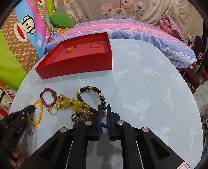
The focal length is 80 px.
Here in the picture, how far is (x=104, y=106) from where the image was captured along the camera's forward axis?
0.133 meters

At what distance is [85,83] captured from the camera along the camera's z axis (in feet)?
0.603

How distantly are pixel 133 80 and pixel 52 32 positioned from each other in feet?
2.745

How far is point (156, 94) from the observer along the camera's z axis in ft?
0.477

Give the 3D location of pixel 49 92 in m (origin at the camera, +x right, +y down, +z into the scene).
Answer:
(-0.146, 0.015, 0.178)

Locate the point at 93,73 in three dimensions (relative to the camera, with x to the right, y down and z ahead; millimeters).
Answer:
(-27, -37, 203)

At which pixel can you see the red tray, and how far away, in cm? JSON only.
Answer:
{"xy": [80, 65], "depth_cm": 18.7}

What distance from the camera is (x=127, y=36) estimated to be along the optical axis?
1.248 feet

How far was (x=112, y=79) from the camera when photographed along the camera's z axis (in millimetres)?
183

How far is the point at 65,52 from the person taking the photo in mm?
327

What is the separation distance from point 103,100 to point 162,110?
118 millimetres

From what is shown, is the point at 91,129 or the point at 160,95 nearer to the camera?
the point at 91,129

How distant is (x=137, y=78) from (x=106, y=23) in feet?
2.540

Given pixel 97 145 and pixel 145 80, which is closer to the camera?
pixel 97 145

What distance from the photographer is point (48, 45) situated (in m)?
0.414

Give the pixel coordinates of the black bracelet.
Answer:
[91, 89]

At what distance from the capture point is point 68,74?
21.1cm

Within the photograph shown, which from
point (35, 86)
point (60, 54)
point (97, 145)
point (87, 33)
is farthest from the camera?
point (87, 33)

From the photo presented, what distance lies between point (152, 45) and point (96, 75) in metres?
0.339
